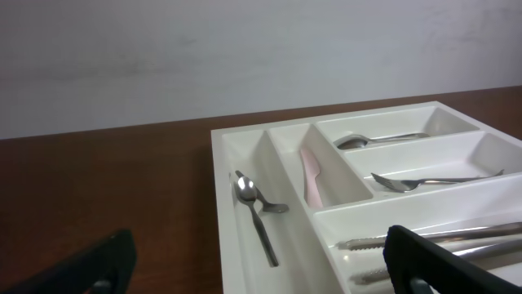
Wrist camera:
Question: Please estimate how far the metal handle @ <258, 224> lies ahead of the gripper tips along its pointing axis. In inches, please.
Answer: Something like 7.2 in.

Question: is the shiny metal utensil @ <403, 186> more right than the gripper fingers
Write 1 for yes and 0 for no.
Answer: 1

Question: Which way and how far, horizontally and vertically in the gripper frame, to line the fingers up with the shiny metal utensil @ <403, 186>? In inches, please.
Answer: The gripper should go 7.7 in right and 5.4 in down.

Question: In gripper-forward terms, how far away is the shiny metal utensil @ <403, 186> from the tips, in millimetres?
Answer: Approximately 232 mm.

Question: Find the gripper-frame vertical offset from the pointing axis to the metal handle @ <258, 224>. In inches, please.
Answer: The gripper's vertical error to the metal handle @ <258, 224>, expressed in its own frame, is 6.2 in down.

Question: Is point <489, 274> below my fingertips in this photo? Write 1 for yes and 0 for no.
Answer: 1.

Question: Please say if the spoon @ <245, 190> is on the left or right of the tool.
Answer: Should be left.

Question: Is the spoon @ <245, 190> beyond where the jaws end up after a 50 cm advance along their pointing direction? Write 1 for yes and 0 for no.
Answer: 0

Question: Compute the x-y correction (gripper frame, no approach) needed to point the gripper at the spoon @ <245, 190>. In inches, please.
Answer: To line the gripper up with the spoon @ <245, 190> in its own frame, it should move 0.8 in left and 5.6 in down.

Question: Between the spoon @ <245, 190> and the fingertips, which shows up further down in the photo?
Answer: In the photo, the fingertips appear further down.

